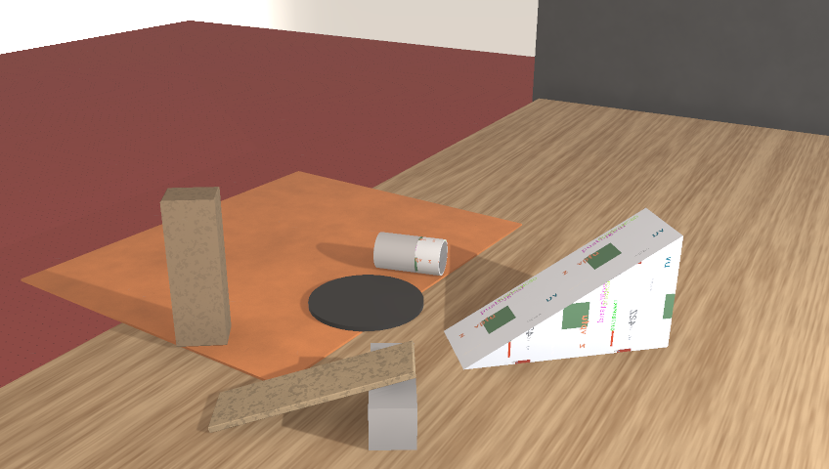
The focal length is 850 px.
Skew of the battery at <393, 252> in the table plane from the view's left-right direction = 16°
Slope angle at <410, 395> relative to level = 0°
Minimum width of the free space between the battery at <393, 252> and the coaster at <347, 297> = 1.3 cm
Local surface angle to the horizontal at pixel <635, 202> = 0°
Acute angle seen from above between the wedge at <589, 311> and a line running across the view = 12°
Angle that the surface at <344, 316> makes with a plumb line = 90°
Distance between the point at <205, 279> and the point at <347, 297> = 13.4 cm
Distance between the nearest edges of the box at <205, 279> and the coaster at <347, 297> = 6.5 cm
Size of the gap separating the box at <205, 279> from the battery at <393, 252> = 14.9 cm
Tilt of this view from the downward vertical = 68°
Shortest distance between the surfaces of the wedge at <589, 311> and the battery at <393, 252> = 8.5 cm
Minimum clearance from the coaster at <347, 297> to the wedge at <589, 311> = 2.9 cm
